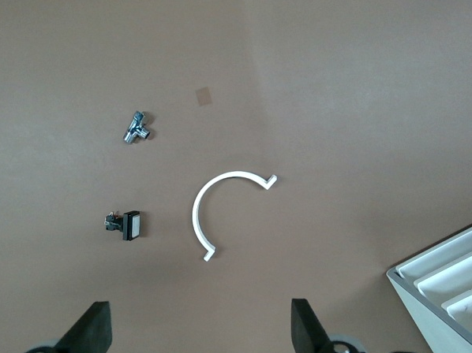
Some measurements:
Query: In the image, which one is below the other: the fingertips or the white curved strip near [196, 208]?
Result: The fingertips
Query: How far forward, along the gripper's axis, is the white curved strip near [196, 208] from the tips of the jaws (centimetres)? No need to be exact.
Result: Approx. 39 cm
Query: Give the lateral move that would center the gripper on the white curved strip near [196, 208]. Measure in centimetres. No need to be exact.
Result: 4 cm to the left
